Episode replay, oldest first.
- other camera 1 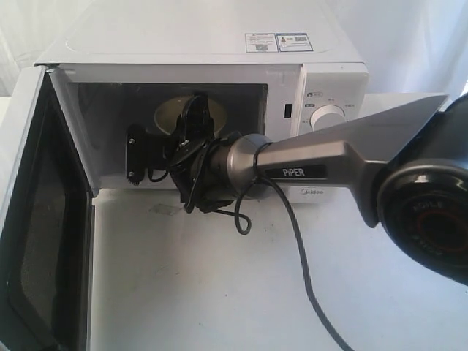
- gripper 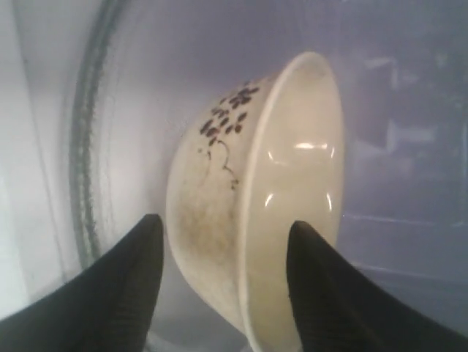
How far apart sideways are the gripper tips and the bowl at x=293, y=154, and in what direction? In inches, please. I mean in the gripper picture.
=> 1.3 in right
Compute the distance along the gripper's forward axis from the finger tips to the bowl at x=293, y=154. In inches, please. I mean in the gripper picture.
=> 3.1 in
